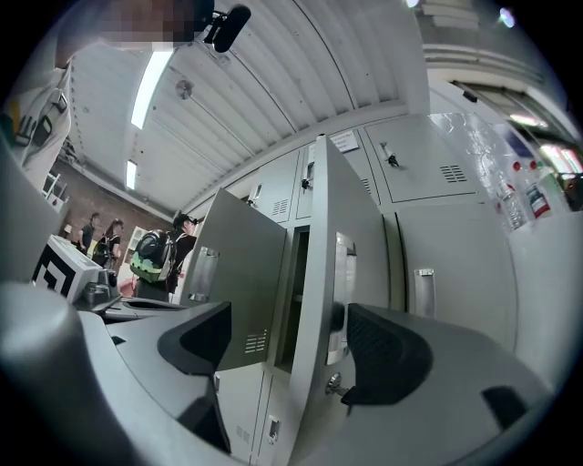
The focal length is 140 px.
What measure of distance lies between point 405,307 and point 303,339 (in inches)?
10.42

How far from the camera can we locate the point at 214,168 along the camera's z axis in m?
2.129

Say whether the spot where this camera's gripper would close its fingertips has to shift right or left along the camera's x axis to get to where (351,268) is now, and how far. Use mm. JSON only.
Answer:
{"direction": "right", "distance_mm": 58}

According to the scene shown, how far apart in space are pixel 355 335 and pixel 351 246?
67mm

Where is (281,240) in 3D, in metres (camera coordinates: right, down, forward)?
(-0.020, 0.017, 0.440)

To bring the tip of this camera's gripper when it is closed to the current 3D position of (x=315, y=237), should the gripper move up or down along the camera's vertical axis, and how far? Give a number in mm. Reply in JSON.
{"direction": "up", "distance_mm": 52}

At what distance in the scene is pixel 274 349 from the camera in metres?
0.315

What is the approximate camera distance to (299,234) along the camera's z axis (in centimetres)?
45.3

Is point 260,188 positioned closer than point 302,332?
No

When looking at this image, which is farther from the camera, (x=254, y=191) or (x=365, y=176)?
(x=254, y=191)

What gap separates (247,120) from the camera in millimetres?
1364

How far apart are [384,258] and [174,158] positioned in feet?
10.162

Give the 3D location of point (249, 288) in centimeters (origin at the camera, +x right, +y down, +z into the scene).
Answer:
(-9.6, 13.0, 32.1)

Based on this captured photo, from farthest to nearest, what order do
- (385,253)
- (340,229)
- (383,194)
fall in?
(383,194) > (385,253) > (340,229)

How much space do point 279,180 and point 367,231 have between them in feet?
1.732

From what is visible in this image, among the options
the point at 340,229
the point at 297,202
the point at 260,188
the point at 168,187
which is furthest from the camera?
the point at 168,187

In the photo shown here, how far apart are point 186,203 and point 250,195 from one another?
369.2cm

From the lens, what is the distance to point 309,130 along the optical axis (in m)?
1.357

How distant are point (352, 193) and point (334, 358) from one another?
0.184 metres

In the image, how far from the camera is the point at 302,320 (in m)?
0.089

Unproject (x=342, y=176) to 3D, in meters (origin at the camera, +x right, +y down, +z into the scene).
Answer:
(0.068, -0.075, 0.159)

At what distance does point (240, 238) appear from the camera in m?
0.324

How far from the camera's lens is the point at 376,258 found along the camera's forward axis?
0.194 m

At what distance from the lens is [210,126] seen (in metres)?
1.409

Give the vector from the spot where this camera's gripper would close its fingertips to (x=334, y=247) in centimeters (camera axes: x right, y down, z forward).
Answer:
(4.8, -4.3, 0.9)

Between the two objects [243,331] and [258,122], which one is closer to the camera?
[243,331]

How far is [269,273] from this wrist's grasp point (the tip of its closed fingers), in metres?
0.281
